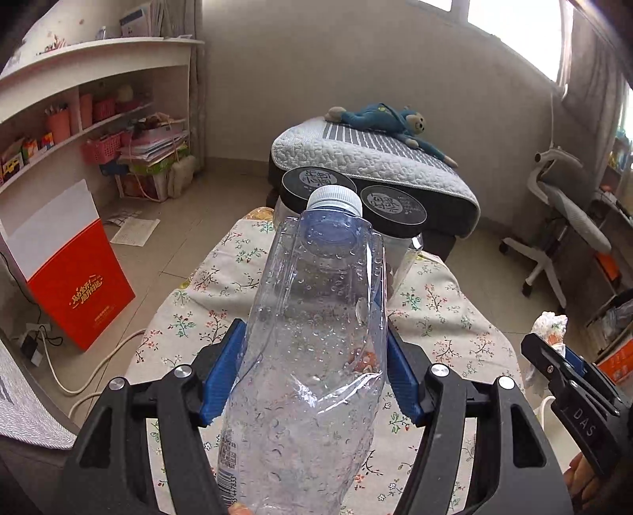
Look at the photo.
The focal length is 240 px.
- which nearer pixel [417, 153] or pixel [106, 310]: Pixel [106, 310]
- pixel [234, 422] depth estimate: 72 mm
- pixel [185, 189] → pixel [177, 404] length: 1201 mm
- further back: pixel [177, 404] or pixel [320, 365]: Pixel [320, 365]
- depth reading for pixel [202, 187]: 1066 mm
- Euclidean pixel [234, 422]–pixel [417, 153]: 775 mm
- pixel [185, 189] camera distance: 1035 mm
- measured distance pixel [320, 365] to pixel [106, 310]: 700 mm
